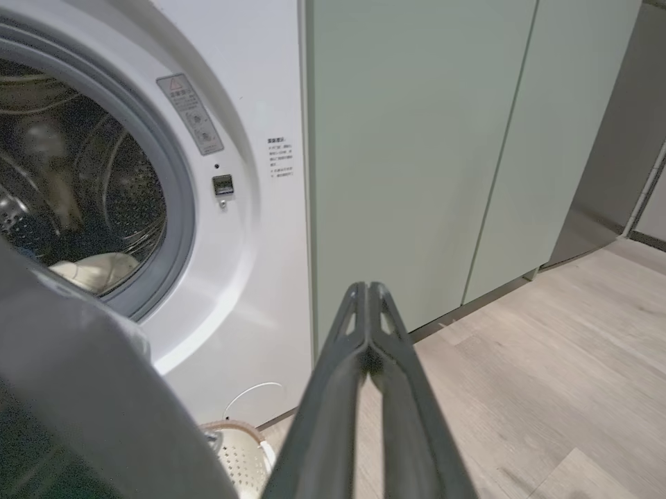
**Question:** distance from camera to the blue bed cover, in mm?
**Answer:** Not in this picture

**Question:** I want to know how far pixel [601, 220] is from the camera. Use mm.
**Answer:** 1133 millimetres

**Question:** Range to pixel [174, 285], in mm?
**Answer:** 439 millimetres

